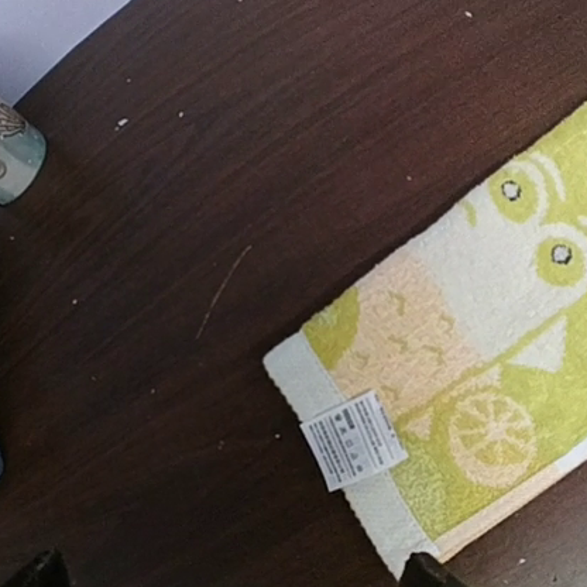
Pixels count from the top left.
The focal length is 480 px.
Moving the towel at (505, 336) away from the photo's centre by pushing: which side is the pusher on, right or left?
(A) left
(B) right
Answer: A
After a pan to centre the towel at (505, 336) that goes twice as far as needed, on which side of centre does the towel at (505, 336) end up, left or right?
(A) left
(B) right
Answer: A
